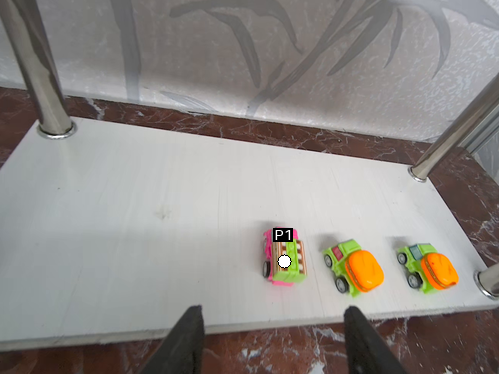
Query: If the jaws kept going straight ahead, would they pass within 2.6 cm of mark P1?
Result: no
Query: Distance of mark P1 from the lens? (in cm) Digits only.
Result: 20.0
